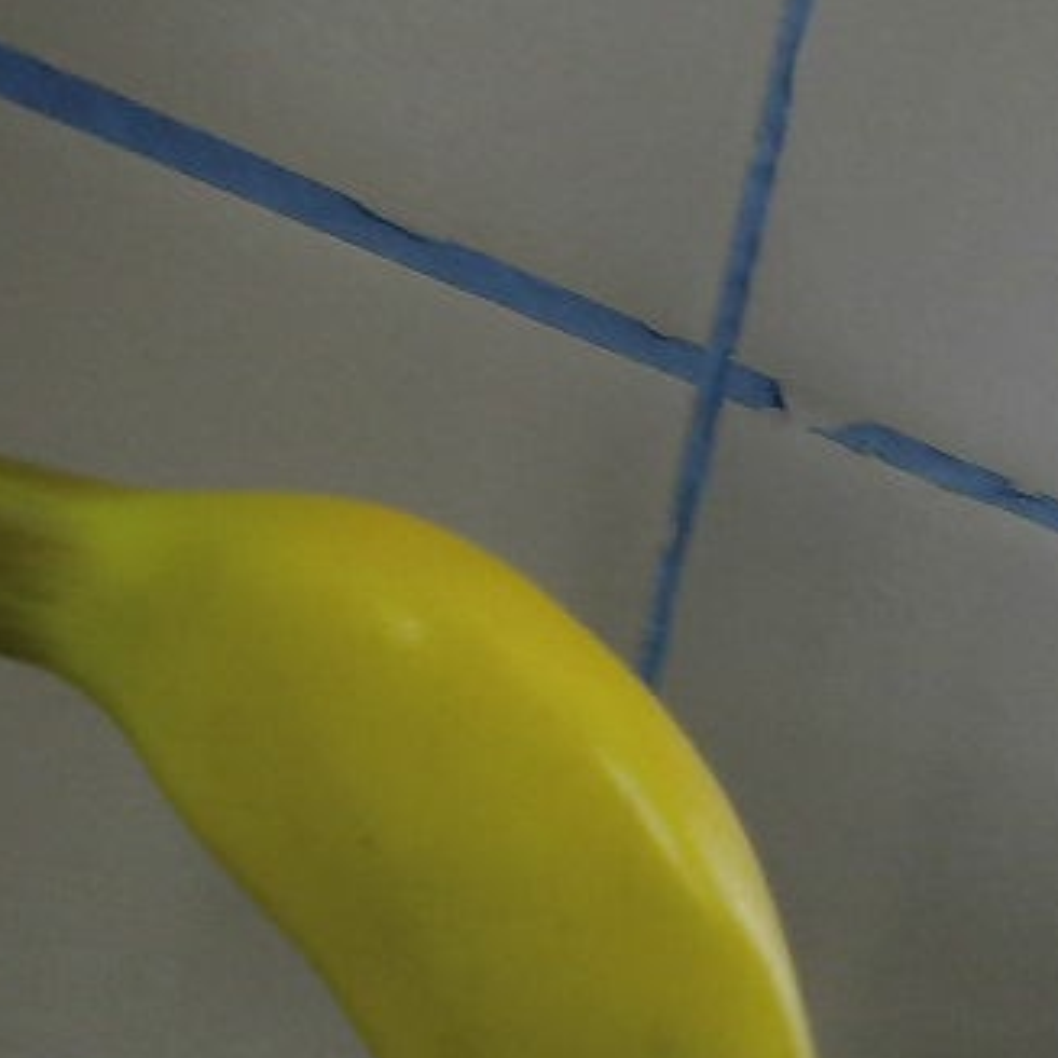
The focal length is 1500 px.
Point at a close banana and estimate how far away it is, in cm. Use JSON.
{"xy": [461, 807], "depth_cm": 12.2}
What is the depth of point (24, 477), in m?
0.149
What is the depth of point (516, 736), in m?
0.125
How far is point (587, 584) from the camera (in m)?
0.321
